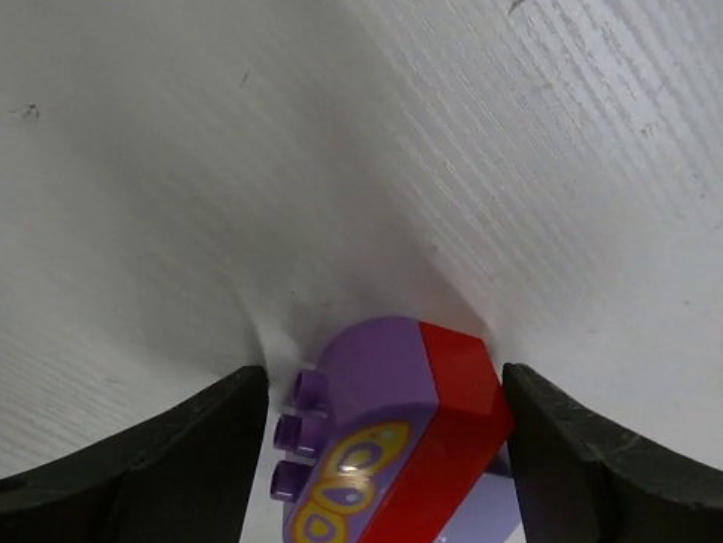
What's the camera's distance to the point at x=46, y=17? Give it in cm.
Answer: 10.6
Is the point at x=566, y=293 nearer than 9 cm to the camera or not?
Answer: no
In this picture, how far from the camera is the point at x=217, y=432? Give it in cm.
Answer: 11.4
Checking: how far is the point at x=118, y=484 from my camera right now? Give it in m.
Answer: 0.077
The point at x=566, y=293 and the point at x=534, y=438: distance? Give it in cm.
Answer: 4.9
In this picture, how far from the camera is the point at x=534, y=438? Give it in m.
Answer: 0.107
